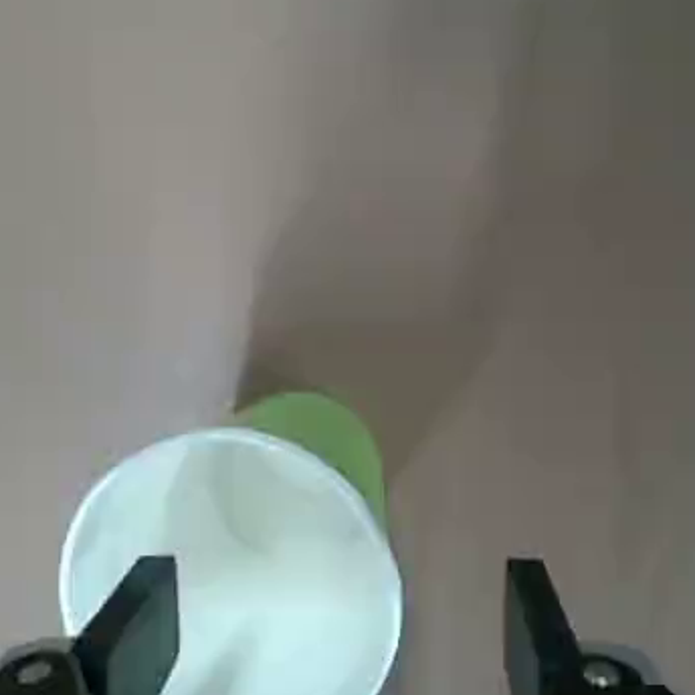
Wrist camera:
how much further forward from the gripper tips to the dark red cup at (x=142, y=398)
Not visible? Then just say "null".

null

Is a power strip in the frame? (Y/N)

N

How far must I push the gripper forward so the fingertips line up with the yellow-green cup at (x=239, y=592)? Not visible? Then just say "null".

2.5in

